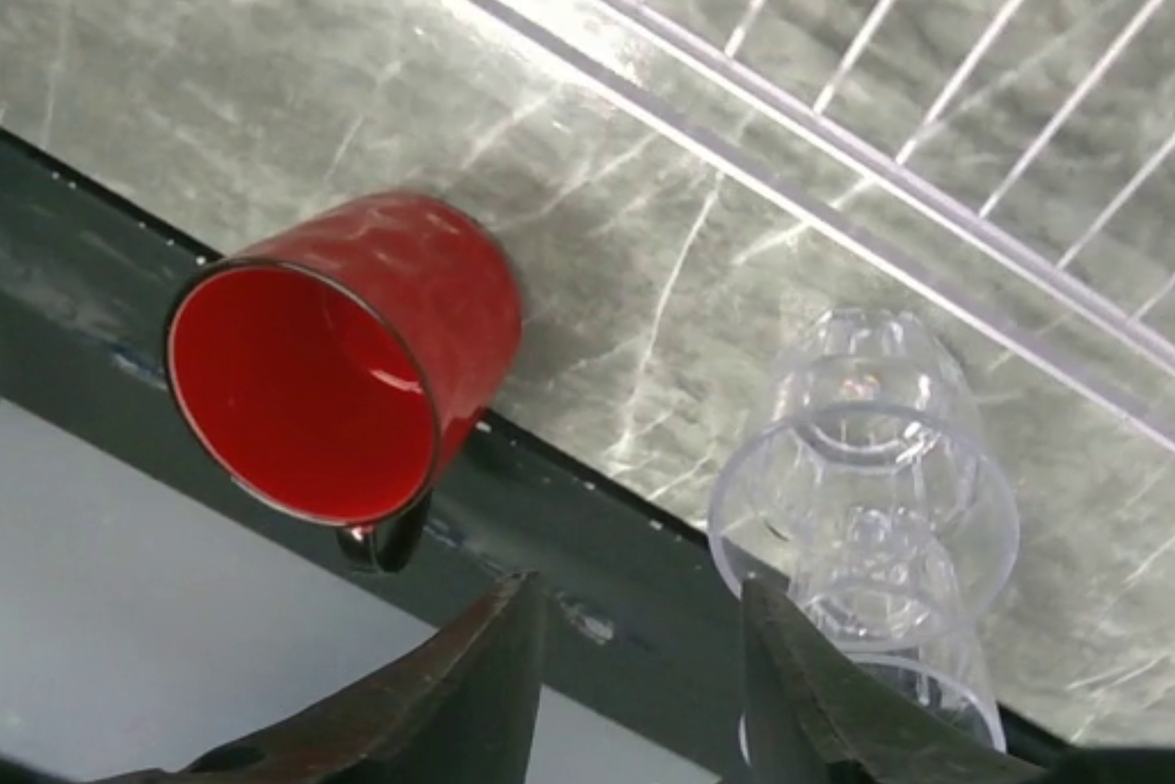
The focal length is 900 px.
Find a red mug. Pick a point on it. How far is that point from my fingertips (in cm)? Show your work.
Where the fingertips would meet: pixel (637, 598), depth ≈ 14.9 cm
Red mug: pixel (339, 353), depth ≈ 33.7 cm
Ahead = object depth - fingertip depth = 33.7 - 14.9 = 18.8 cm
Right of the fingertips ≈ -11.9 cm
Down from the fingertips ≈ -6.9 cm
Distance = √(ahead² + right² + down²) = √(18.8² + (-11.9)² + (-6.9)²) = 23.3 cm
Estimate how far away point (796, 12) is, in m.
0.26
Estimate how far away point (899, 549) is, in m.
0.35
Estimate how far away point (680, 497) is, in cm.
36.1
